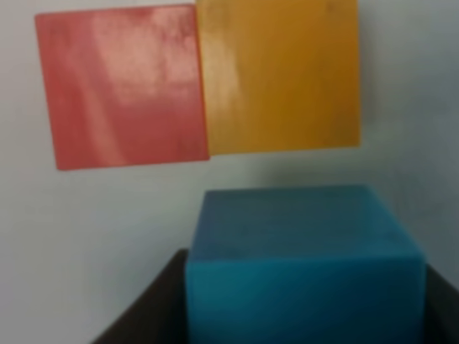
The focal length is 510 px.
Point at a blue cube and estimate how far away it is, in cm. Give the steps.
Pixel: (303, 264)
Opposite edges: (187, 264), (424, 264)
Size in the image = 424 - 187 = 237 px
Real size ≈ 4.8 cm
Distance = focal length * real size / size in the image = 510 * 4.8 / 237 = 10.3 cm
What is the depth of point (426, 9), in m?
0.169
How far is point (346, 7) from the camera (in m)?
0.133
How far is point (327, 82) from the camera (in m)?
0.136
